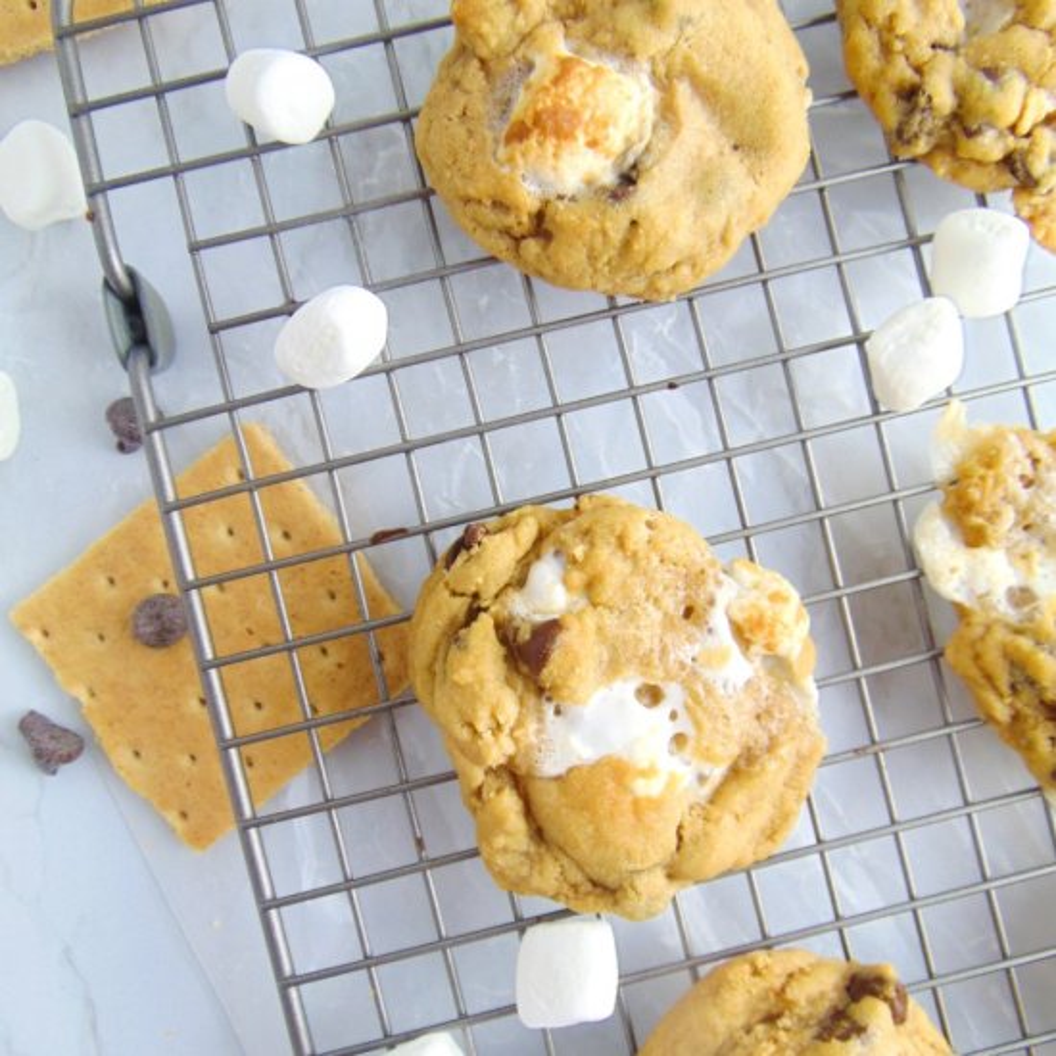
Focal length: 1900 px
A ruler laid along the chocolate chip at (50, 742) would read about 0.013 metres.
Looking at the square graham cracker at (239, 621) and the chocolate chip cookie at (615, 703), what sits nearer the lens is the chocolate chip cookie.
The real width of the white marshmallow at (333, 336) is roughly 0.015 metres.
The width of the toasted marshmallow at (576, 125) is 0.027 metres.
